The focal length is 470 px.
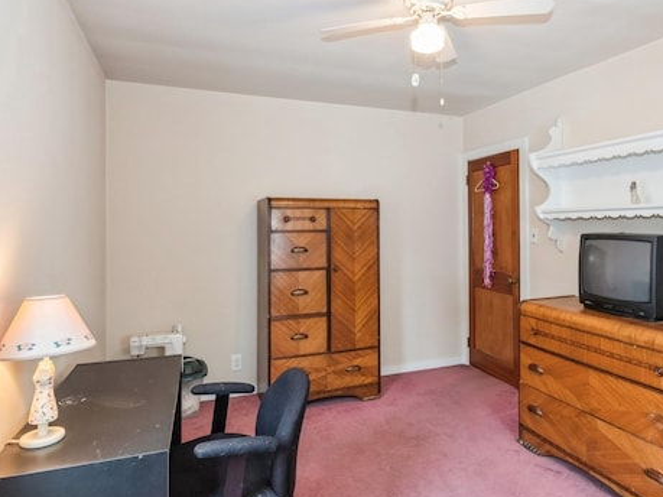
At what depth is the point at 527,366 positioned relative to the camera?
2.80m

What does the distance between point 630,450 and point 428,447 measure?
115 cm

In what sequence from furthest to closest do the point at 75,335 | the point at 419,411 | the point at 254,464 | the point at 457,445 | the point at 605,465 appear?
the point at 419,411, the point at 457,445, the point at 605,465, the point at 254,464, the point at 75,335

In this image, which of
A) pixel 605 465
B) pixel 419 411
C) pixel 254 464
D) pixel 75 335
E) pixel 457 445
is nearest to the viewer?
pixel 75 335

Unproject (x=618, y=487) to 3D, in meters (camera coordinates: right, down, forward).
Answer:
(1.40, 1.16, 2.21)

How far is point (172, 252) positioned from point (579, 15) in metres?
3.14

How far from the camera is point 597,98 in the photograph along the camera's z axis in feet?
9.75

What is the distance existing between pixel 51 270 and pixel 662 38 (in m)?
3.40

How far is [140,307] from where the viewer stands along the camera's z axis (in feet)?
12.0

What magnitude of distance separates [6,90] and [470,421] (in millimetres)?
3123

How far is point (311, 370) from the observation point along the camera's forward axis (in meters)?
3.60

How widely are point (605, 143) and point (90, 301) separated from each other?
3.24m

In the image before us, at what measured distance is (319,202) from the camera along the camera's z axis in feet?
11.7

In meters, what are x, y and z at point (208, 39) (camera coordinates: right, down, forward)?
(-0.71, -1.22, 2.74)

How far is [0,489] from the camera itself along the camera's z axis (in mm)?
1295

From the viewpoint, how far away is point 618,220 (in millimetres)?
2861

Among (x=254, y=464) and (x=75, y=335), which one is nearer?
(x=75, y=335)

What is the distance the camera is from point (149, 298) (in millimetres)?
3675

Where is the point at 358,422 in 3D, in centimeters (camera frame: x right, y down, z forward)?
(20, 121, 330)

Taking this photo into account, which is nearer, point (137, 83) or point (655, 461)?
point (655, 461)

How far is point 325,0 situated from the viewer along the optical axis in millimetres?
2231

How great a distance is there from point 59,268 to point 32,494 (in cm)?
119
